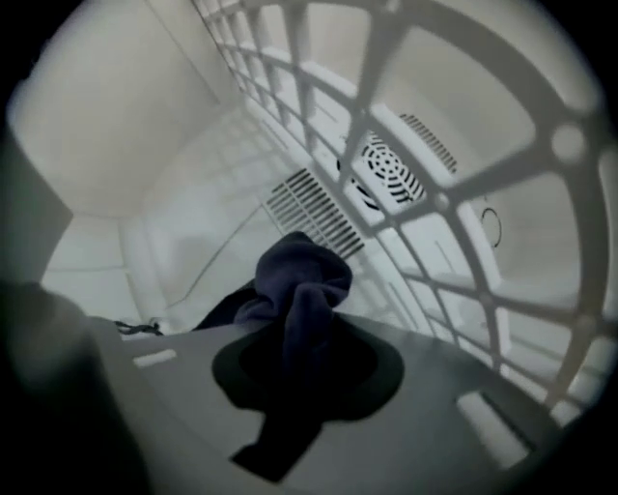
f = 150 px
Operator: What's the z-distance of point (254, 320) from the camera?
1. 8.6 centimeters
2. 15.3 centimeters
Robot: 1
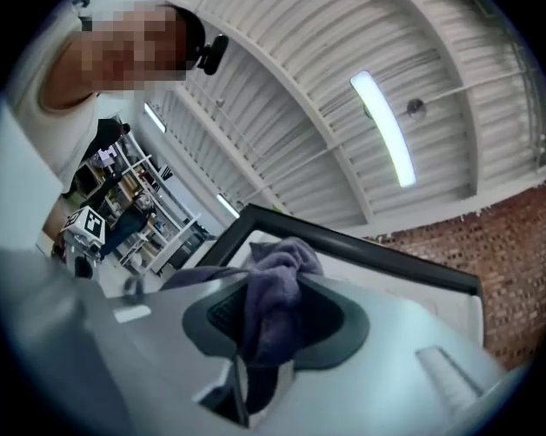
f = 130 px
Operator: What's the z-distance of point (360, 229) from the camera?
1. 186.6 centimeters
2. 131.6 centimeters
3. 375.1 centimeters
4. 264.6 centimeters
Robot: 1
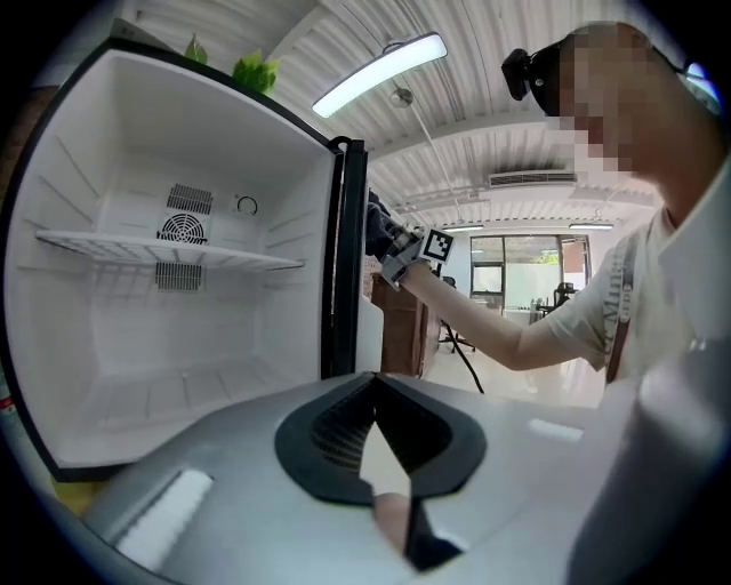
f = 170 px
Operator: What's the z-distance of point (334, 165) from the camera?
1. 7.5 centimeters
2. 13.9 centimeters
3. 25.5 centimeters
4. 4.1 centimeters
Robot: 3
